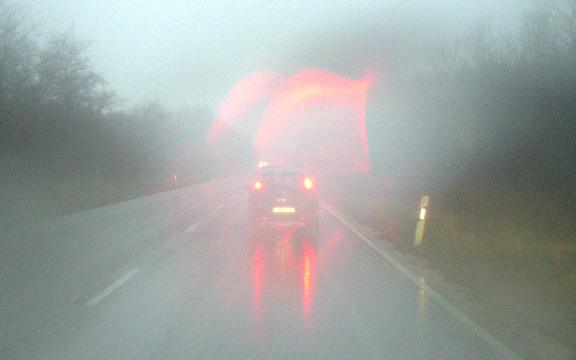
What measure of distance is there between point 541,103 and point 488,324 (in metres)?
20.4

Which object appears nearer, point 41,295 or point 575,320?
point 575,320

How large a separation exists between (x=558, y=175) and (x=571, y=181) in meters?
2.12

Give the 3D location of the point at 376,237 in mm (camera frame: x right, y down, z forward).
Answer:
(1673, 1115, 18940)

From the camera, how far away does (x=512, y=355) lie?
831 centimetres

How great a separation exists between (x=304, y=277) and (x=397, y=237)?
15.2 ft

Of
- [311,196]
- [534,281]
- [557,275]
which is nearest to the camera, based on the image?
[534,281]

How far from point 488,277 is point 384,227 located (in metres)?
5.65

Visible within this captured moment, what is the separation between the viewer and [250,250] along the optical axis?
906 inches

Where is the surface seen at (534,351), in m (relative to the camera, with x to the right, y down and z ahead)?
(2.10, 1.47, 8.69)

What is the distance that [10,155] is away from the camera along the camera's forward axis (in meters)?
37.6

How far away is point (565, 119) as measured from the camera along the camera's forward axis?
1054 inches

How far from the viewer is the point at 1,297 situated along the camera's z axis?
11539mm

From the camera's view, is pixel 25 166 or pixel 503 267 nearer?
pixel 503 267

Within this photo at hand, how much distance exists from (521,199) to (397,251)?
1044 centimetres

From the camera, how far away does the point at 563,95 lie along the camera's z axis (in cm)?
2950

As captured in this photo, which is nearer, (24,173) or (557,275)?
(557,275)

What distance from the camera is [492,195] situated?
31788 mm

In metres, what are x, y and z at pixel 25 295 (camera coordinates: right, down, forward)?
(-2.88, 1.32, 11.37)

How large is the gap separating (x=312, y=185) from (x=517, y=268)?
8197 mm

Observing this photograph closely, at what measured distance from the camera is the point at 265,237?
23.0 meters

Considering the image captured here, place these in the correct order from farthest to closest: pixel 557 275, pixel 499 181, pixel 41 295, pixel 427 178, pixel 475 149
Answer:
pixel 475 149, pixel 499 181, pixel 427 178, pixel 557 275, pixel 41 295

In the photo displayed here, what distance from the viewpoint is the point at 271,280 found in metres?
23.0
